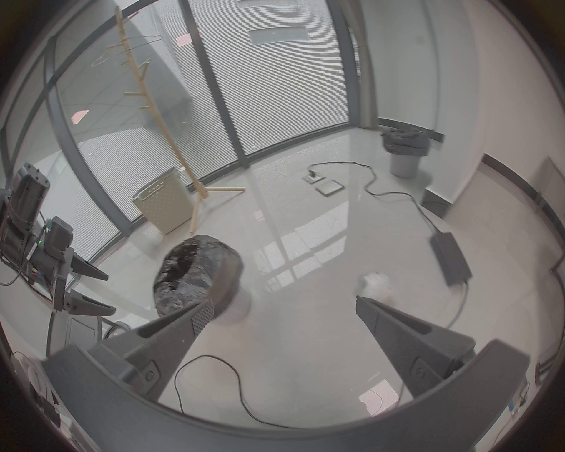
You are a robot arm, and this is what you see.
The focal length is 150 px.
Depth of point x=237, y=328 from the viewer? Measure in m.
Depth: 0.443 m.
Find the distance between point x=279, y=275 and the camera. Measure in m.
Somewhere near 0.551 m.
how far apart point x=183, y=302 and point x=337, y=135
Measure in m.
They're about 1.880 m apart.
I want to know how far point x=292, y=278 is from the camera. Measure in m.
That's 0.531 m.
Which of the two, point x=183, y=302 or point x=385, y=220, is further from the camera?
Farther: point x=385, y=220
